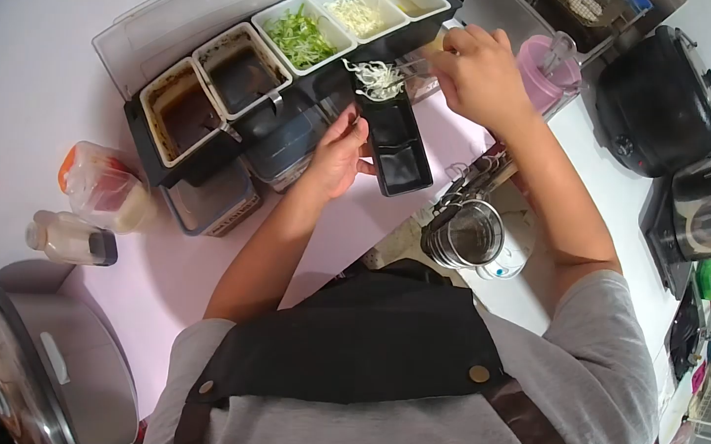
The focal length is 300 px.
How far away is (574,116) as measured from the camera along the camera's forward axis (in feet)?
1.778

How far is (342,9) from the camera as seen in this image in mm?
363

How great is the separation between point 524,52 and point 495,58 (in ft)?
0.670

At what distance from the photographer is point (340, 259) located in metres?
0.482

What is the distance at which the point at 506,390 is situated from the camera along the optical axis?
16.0 centimetres

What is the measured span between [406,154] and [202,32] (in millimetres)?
316

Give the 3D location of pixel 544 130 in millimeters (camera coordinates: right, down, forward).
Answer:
(185, -88, 243)

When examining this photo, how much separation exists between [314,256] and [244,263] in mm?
159

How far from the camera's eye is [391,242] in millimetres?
1345

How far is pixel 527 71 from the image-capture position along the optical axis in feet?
1.193

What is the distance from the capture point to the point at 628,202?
19.97 inches

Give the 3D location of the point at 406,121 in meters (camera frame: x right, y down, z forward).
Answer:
(0.065, -0.130, 0.370)

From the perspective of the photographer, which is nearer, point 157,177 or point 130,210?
point 157,177

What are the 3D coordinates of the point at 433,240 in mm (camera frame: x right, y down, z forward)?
(167, 42, 632)

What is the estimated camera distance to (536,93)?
1.273 ft

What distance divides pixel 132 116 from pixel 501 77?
42.0 centimetres

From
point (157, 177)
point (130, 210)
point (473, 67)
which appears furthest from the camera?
point (130, 210)

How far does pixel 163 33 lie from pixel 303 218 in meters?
0.295

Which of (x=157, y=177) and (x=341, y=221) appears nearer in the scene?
(x=157, y=177)

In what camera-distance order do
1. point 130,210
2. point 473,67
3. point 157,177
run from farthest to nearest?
point 130,210 → point 157,177 → point 473,67

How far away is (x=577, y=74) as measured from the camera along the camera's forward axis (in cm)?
36.4

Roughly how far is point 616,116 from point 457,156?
406 millimetres

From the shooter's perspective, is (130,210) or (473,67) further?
(130,210)
